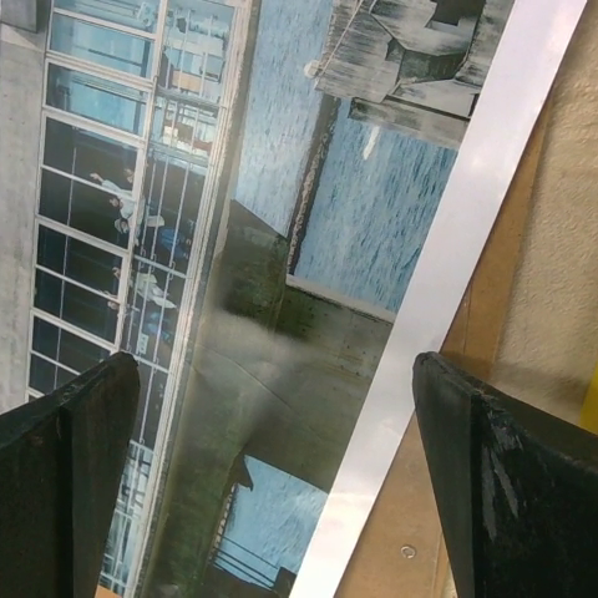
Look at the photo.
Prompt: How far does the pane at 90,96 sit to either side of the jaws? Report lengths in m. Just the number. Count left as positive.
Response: +0.055

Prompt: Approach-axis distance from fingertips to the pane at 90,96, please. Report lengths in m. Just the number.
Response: 0.068

